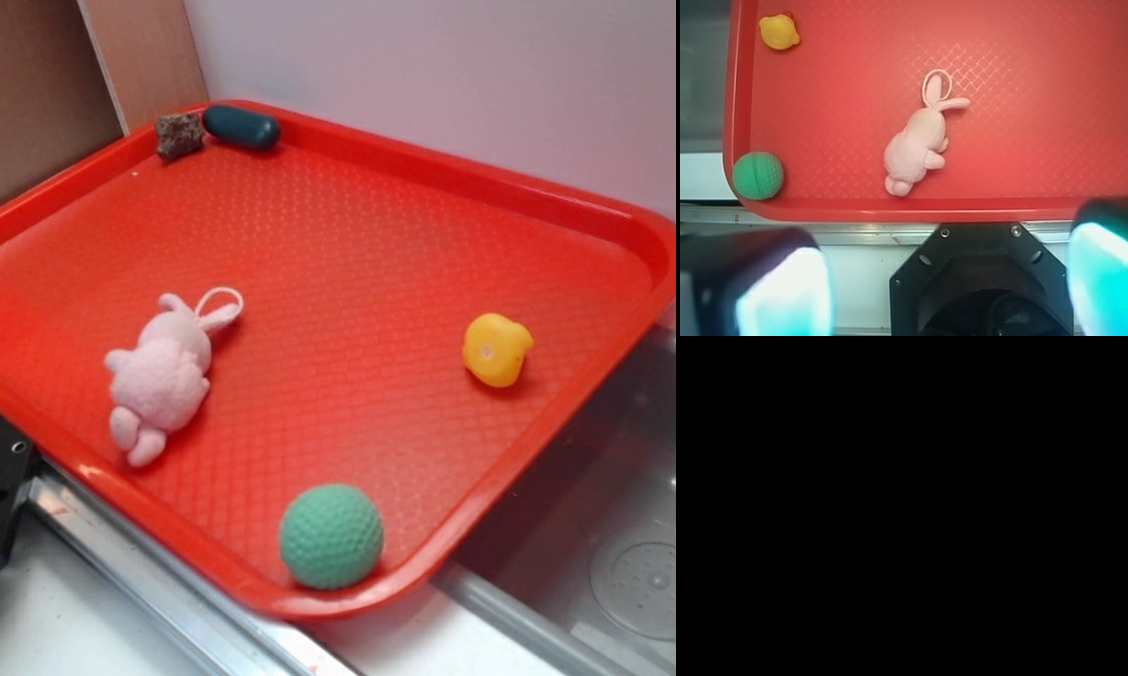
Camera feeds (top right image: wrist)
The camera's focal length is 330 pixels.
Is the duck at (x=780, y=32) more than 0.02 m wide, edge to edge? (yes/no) yes
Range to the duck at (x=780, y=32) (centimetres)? 29.7 cm, roughly.
